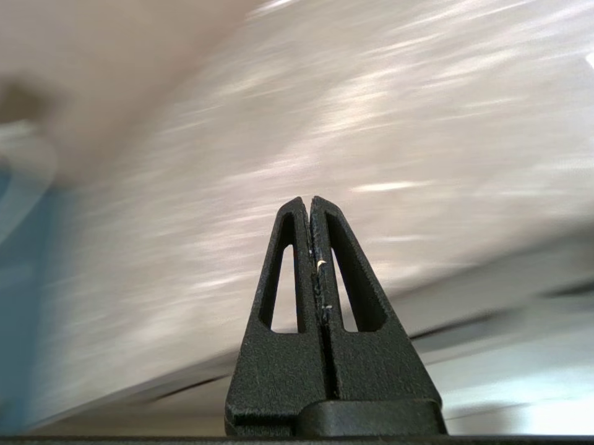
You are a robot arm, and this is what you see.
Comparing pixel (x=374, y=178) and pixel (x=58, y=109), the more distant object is pixel (x=58, y=109).
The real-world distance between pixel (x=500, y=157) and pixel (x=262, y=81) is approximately 37.5 cm.
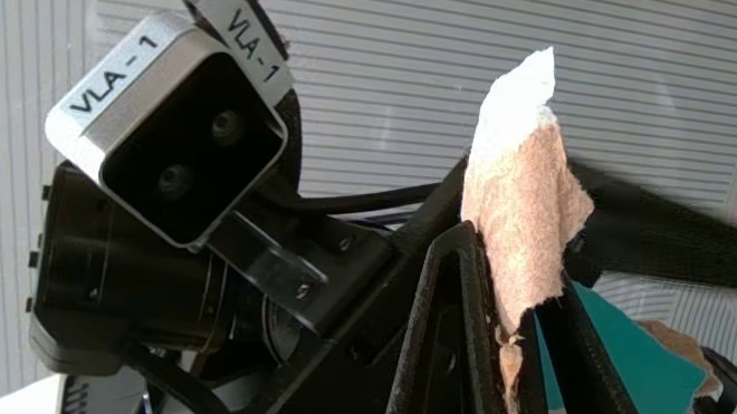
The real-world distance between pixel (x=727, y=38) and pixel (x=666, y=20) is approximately 9.1 cm.
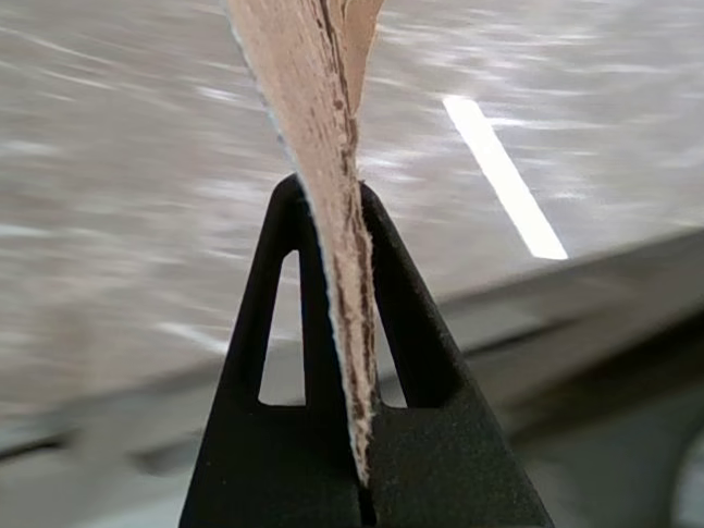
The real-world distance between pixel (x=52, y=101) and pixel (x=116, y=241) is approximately 7.6 cm.
